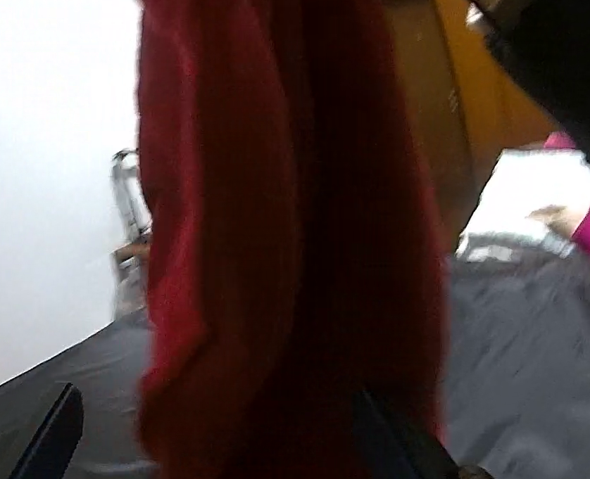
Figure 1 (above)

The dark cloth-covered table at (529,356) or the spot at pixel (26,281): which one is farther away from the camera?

spot at pixel (26,281)

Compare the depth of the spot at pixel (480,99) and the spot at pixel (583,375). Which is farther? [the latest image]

spot at pixel (480,99)

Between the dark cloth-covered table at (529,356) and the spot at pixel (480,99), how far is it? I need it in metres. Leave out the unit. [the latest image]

3.1

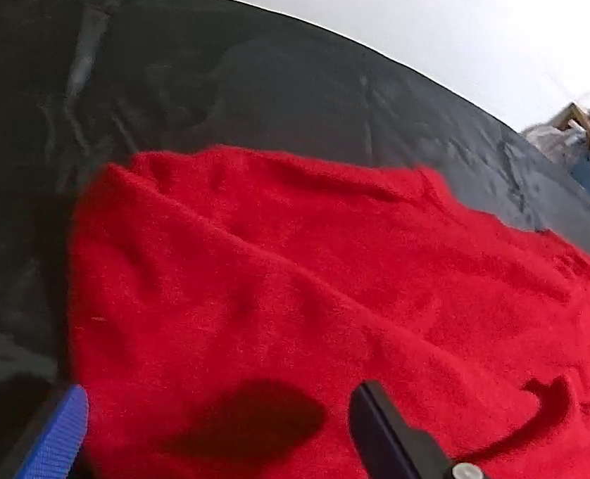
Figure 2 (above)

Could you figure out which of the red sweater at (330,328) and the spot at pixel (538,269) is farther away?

spot at pixel (538,269)

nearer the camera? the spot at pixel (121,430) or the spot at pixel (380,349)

spot at pixel (121,430)

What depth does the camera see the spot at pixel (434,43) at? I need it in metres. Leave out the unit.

1.4

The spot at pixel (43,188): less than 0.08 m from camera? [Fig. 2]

No

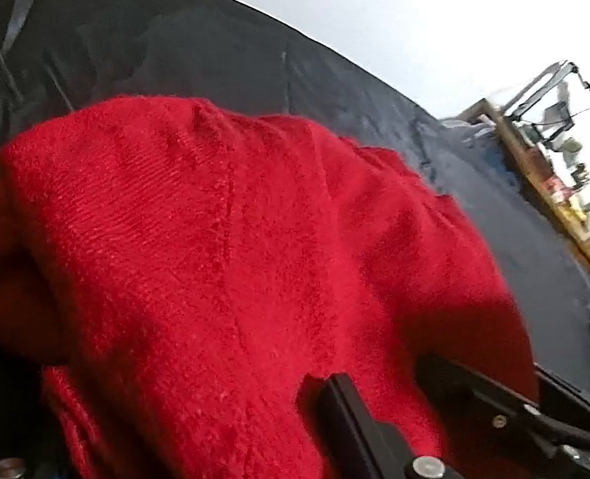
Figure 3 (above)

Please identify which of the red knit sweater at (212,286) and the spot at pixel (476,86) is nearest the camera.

red knit sweater at (212,286)

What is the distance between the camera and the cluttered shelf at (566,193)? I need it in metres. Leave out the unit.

1.5

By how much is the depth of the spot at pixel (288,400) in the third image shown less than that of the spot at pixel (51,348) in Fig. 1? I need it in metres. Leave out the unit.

1.4

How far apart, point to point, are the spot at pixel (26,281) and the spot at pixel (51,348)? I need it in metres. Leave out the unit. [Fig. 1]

0.3

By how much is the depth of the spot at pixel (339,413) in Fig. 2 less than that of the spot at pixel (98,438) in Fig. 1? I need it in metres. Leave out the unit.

0.3

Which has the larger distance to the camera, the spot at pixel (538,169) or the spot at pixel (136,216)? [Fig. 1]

spot at pixel (136,216)

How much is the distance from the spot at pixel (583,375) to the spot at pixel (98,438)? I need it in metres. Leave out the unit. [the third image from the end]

0.5

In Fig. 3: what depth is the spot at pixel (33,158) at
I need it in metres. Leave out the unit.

0.1

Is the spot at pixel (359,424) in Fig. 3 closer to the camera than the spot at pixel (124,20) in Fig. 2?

Yes

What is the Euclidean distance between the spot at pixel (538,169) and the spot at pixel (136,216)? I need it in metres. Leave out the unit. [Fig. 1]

1.8

